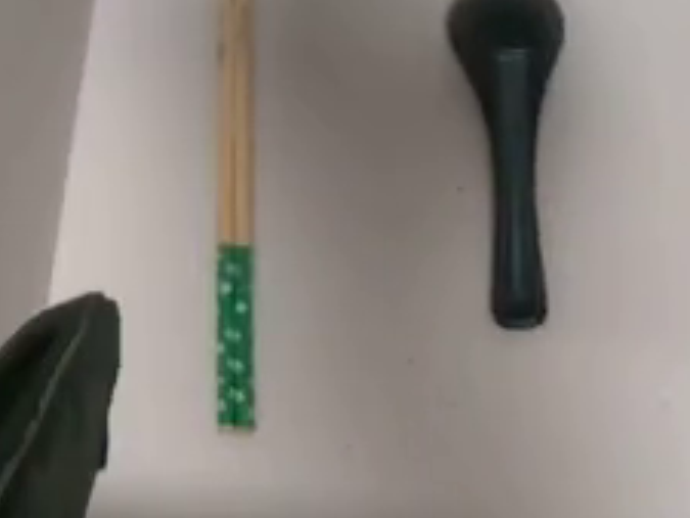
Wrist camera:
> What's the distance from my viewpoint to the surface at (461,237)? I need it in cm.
41.3 centimeters
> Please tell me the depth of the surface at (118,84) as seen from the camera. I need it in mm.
432 millimeters
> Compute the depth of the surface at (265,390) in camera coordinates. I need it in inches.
16.2 inches
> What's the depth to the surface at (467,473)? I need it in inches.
15.7 inches
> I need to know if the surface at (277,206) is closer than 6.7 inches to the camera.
nope
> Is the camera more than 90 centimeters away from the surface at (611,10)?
nope
